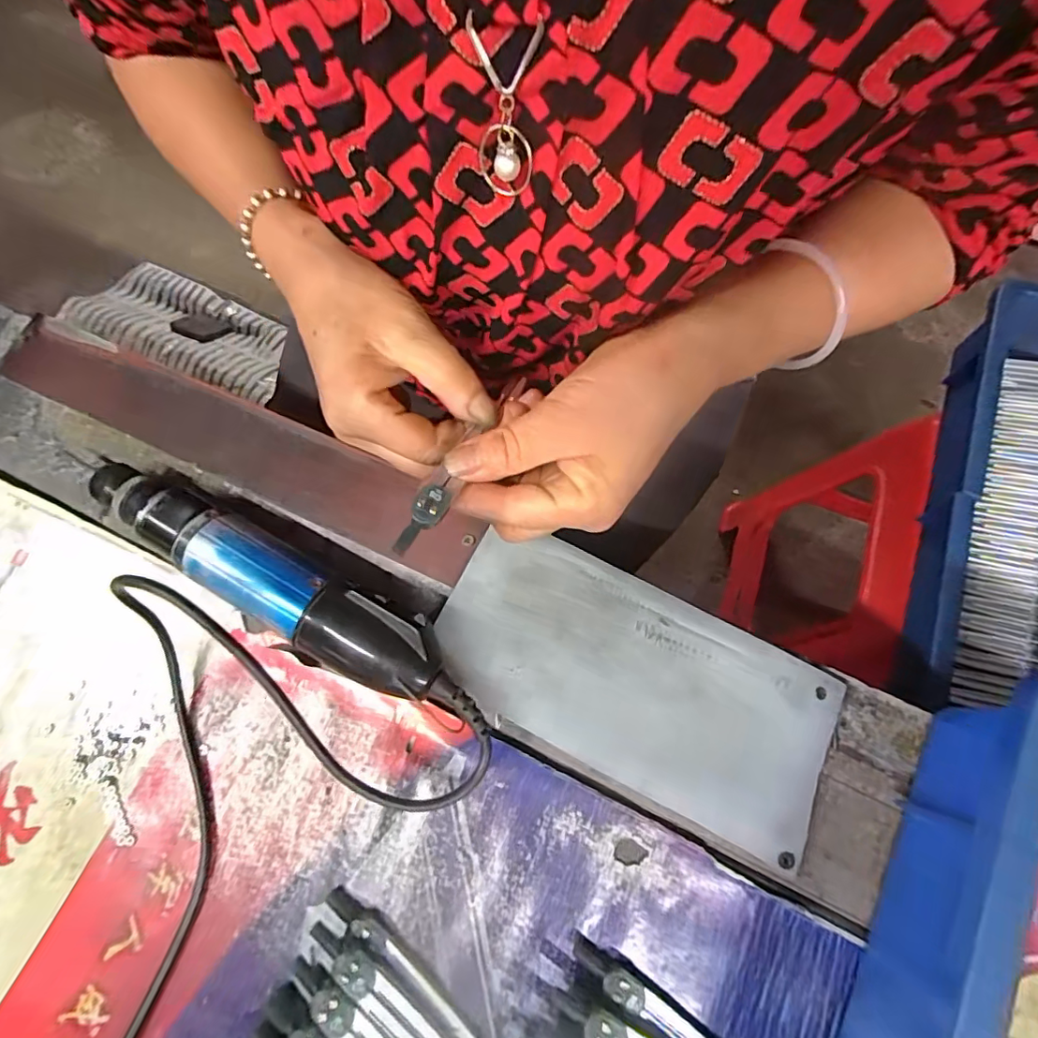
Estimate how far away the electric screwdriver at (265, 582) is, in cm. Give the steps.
Edges: (89, 478), (434, 685)
True size across the line of sight ≈ 20.5 cm
Size in the image = √((434 - 89)² + (685 - 478)²) = 402 px
Focal length ≈ 530 px
Depth = focal length · true size / size in the image = 530 · 20.5 / 402 = 27.0 cm
